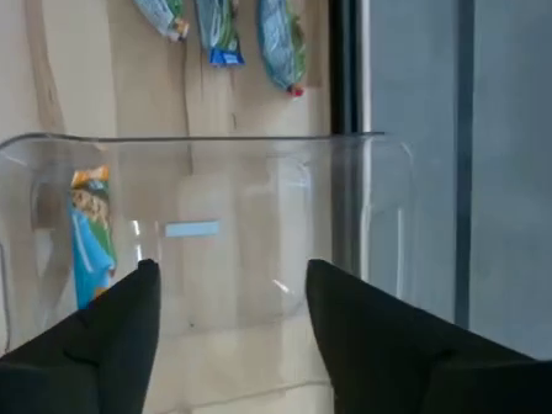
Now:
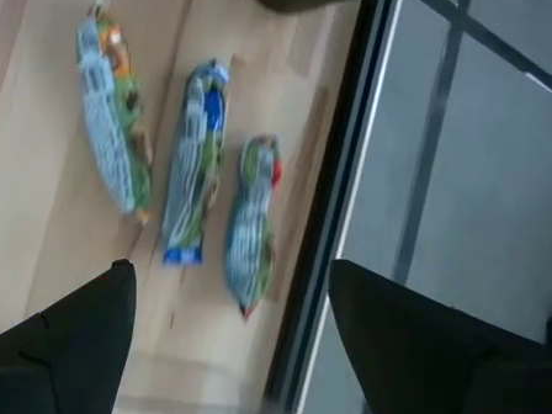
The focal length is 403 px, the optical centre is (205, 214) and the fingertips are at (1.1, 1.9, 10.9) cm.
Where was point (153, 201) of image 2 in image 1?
[187, 12]
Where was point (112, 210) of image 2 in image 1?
[157, 36]
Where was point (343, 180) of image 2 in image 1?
out of view
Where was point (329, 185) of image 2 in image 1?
out of view
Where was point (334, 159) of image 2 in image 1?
out of view
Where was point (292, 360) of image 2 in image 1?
[347, 113]
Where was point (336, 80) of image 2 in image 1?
out of view
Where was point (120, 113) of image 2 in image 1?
out of view
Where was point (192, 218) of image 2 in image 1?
[223, 18]
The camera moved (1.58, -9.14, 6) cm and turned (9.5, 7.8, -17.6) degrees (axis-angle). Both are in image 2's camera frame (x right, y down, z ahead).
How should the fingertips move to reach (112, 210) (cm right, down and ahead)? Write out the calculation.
Same point in image 1: (157, 36)
Lens distortion: small
With the camera's turn undone = (157, 36) rotated by (-9.5, -7.8, 17.6) degrees = (150, 94)
Shift in y = 94 - 210 = -116 px
Pixels from centre = 94 - 214 = -120 px
Depth = (focal length * move down - pixels from centre * move ahead) / shift = (403 * (-9.14) - (-120) * 6) / (-116) = (-3683.42 - (-720)) / (-116) = -2963.42 / (-116) = 25.5 cm
Right of the camera = (x - centre x) * depth / focal length = (112 - 205) * 25.5 / 403 = -5.9 cm
Down from the camera = (y - centre y) * depth / focal length = (210 - 214) * 25.5 / 403 = -0.3 cm
Offset = (right, down, depth) - fingertips = (-5.9, -0.3, 25.5) - (1.1, 1.9, 10.9) = (-7.0, -2.2, 14.6) cm
Is that point where the fingertips would close? no
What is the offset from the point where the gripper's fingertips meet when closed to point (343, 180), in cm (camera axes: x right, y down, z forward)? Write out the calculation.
Same point in image 1: out of view, so can't triangulate
Depth by eye ≈ 30.9 cm
Right of the camera = (x - centre x) * depth / focal length = (343 - 205) * 30.9 / 403 = 10.6 cm
Down from the camera = (y - centre y) * depth / focal length = (180 - 214) * 30.9 / 403 = -2.6 cm
Offset = (right, down, depth) - fingertips = (10.6, -2.6, 30.9) - (1.1, 1.9, 10.9) = (9.5, -4.5, 20.0) cm
Is that point where the fingertips would close? no
